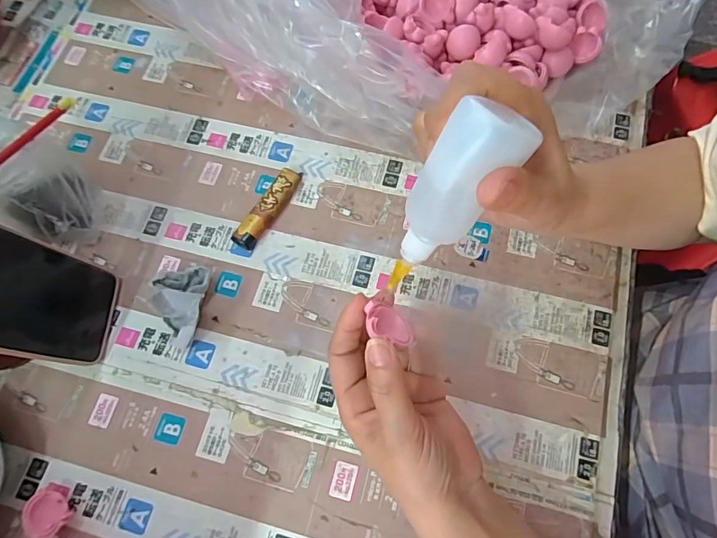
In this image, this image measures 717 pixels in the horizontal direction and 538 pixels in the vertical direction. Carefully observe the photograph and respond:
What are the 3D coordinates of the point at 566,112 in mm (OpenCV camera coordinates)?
(194, -145, 401)

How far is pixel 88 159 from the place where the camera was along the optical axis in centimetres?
42.4

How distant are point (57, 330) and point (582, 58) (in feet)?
1.701

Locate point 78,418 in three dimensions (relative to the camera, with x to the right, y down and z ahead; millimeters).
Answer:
(-213, 114, 347)

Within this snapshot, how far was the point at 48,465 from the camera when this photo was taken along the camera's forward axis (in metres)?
0.336

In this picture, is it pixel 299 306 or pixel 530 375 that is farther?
pixel 299 306

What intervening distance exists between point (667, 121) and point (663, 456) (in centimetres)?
64.2

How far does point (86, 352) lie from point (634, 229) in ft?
1.433

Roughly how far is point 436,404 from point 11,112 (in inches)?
19.26

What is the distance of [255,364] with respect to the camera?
0.349 meters

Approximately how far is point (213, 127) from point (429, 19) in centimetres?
22.1

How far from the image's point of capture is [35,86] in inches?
18.01

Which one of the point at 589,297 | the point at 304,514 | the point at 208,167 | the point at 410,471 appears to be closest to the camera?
the point at 410,471

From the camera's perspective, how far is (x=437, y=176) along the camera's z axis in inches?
7.26

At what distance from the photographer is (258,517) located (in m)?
0.312

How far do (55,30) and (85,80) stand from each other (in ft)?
0.263

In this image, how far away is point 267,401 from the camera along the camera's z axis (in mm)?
339

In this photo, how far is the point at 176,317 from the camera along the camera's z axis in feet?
1.147

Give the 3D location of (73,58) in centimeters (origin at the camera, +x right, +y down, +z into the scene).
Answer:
(-29.0, -21.5, 46.7)

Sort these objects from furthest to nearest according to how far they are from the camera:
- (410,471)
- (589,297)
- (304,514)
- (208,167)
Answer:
(208,167)
(589,297)
(304,514)
(410,471)

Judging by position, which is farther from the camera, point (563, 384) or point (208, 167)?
point (208, 167)

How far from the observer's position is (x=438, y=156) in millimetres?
183

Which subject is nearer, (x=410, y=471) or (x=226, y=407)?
(x=410, y=471)
